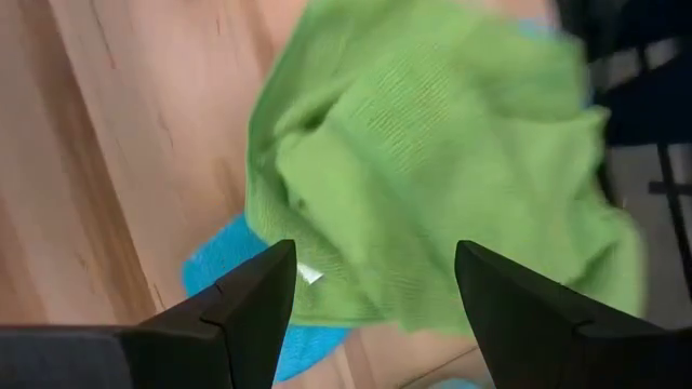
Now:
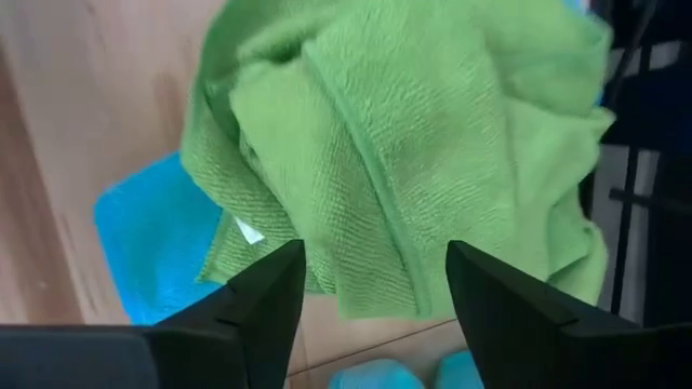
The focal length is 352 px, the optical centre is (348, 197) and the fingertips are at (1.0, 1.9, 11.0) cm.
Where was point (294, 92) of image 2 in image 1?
[327, 148]
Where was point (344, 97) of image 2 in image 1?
[368, 144]
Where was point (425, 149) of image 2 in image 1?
[441, 172]
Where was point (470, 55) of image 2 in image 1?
[458, 92]
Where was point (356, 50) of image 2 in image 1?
[370, 105]
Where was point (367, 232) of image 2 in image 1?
[409, 250]
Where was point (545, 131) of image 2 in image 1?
[542, 138]
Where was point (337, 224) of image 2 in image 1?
[383, 247]
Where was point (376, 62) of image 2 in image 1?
[387, 111]
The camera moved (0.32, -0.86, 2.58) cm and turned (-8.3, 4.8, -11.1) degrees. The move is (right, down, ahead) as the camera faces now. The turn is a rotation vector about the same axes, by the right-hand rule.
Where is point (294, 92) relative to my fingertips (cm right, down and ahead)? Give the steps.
Same point in image 1: (327, 148)
Lens distortion: small
With the camera's turn undone = (327, 148) rotated by (8.3, -4.8, 11.1) degrees = (311, 88)
Parallax in x = 311 - 294 = 17 px
Pixels from centre = 311 - 348 = -37 px
Depth = (focal length * move right - pixels from centre * move ahead) / parallax = (352 * 0.32 - (-37) * 2.58) / 17 = (112.64 - (-95.46)) / 17 = 208.1 / 17 = 12.2 cm
Right of the camera = (x - centre x) * depth / focal length = (294 - 348) * 12.2 / 352 = -1.9 cm
Down from the camera = (y - centre y) * depth / focal length = (92 - 197) * 12.2 / 352 = -3.6 cm
Offset = (right, down, depth) - fingertips = (-1.9, -3.6, 12.2) - (1.0, 1.9, 11.0) = (-2.9, -5.5, 1.2) cm
Between the fingers? no
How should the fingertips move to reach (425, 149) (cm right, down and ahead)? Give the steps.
Same point in image 1: (441, 172)
Lens distortion: small
With the camera's turn undone = (441, 172) rotated by (8.3, -4.8, 11.1) degrees = (419, 137)
Parallax in y = 137 - 149 = -12 px
Pixels from centre = 137 - 197 = -60 px
Depth = (focal length * move down - pixels from centre * move ahead) / parallax = (352 * (-0.86) - (-60) * 2.58) / (-12) = (-302.72 - (-154.8)) / (-12) = -147.92 / (-12) = 12.3 cm
Right of the camera = (x - centre x) * depth / focal length = (425 - 348) * 12.3 / 352 = 2.7 cm
Down from the camera = (y - centre y) * depth / focal length = (149 - 197) * 12.3 / 352 = -1.7 cm
Offset = (right, down, depth) - fingertips = (2.7, -1.7, 12.3) - (1.0, 1.9, 11.0) = (1.7, -3.6, 1.3) cm
Between the fingers? no
